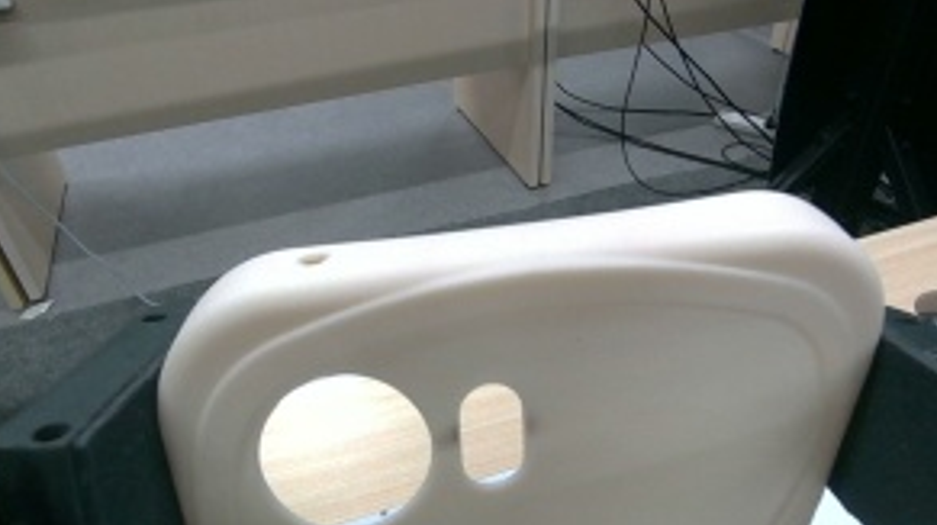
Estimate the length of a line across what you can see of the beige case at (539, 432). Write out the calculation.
Physical span ≈ 7.9 cm
Edge pixels: (169, 443), (845, 423)
Span in pixels = √((845 − 169)² + (443 − 423)²) = 676 px
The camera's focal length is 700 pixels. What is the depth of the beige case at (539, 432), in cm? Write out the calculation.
Depth = focal length × physical span ÷ span in pixels = 700 × 7.9 ÷ 676 = 8.2 cm
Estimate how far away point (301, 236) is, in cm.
167.1
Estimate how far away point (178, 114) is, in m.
1.39
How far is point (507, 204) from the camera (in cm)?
174.1
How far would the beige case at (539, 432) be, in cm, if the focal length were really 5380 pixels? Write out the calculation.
Depth = focal length × physical span ÷ span in pixels = 5380 × 7.9 ÷ 676 = 62.9 cm
